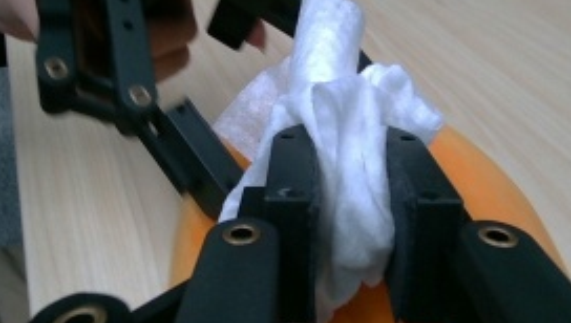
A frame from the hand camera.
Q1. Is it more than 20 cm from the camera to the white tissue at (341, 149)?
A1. no

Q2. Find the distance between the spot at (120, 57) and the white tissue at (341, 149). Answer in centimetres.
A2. 8

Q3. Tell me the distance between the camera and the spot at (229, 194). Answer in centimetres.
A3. 10

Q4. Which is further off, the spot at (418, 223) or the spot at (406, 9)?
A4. spot at (406, 9)

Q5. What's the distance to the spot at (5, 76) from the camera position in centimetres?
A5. 146

